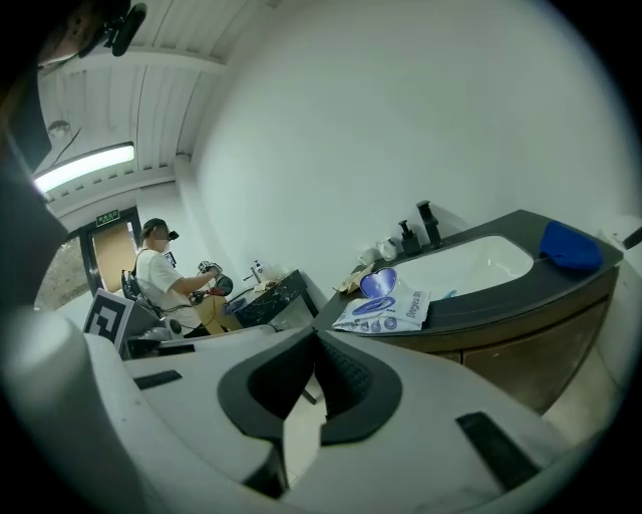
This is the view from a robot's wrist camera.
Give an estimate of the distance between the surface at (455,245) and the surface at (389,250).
26.1 cm.
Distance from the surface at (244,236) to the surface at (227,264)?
59.3 cm.
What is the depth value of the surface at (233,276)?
160.1 cm.
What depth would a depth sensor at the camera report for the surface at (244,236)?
124.7 cm.
